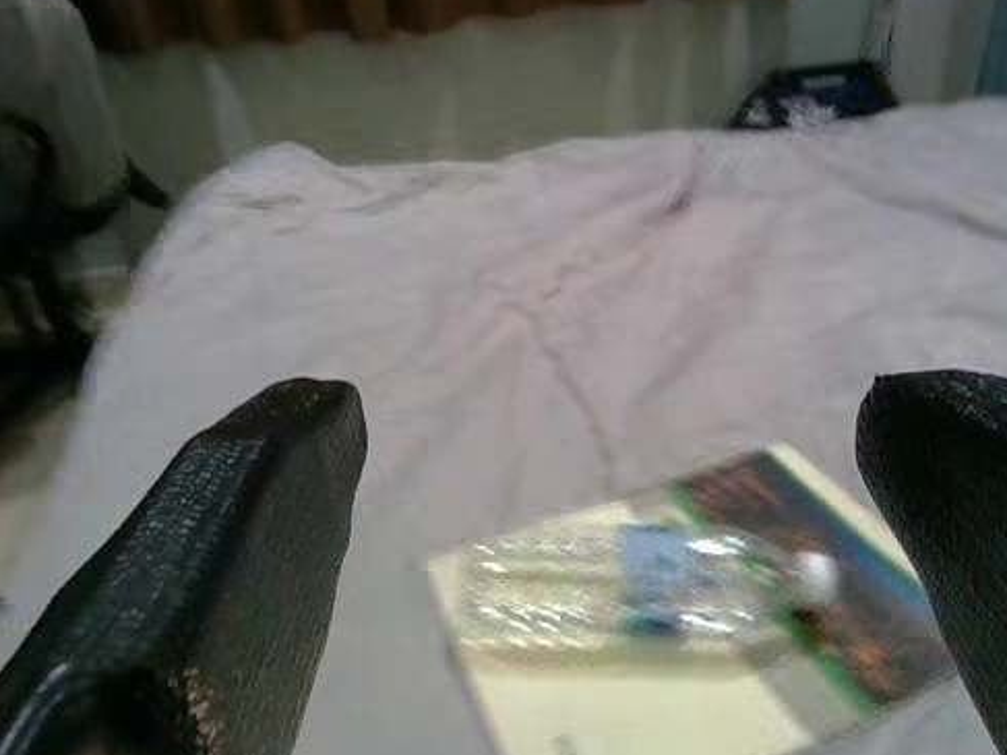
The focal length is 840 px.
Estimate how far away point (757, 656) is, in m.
0.463
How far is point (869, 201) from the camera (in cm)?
100.4
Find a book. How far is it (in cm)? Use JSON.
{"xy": [697, 671], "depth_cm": 45.6}
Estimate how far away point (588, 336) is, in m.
0.761
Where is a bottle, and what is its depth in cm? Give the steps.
Pixel: (625, 584)
Opposite edges: (462, 593), (836, 580)
Size in the image = √((836 - 462)² + (593 - 580)²) = 374 px
Physical size ≈ 21.8 cm
Depth = focal length × physical size / size in the image = 840 × 21.8 / 374 = 49.0 cm
